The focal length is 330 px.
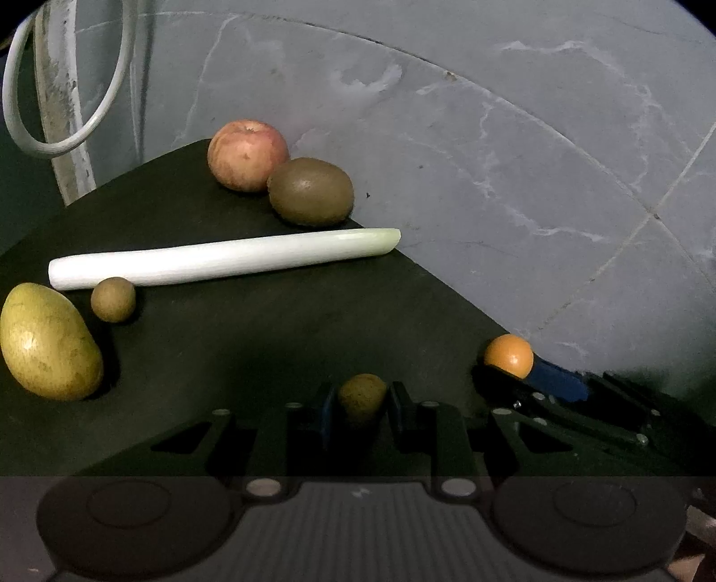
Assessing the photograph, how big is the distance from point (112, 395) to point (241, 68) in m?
0.283

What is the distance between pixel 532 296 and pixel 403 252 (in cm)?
10.7

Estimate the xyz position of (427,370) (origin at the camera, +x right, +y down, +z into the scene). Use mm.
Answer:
(39, 36, 204)

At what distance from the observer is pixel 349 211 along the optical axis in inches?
9.68

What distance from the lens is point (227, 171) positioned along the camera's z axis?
0.224 m

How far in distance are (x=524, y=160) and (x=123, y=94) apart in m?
0.544

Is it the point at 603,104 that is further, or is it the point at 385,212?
the point at 385,212

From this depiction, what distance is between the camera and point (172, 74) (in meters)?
0.270

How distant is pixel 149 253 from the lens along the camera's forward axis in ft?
0.547

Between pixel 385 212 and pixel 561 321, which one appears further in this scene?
pixel 385 212

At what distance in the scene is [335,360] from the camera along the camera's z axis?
0.191 meters

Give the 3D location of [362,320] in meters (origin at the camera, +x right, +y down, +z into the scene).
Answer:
(-0.002, 0.005, 0.212)

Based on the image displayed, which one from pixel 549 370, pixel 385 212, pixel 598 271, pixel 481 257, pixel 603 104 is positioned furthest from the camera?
pixel 385 212

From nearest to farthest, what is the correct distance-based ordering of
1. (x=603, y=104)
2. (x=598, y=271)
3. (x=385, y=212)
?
(x=603, y=104), (x=598, y=271), (x=385, y=212)

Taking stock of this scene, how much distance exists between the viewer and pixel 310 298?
0.211 meters

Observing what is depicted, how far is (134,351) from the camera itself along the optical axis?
156mm

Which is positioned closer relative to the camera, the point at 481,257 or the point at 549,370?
the point at 549,370

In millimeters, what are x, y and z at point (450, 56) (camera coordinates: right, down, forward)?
(50, -152, 149)

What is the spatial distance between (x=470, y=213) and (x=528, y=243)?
0.045 metres

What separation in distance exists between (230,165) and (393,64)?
14.0 cm

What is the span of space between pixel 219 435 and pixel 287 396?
3.59 inches

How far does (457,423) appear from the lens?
9.2 cm

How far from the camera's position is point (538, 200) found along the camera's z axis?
178mm
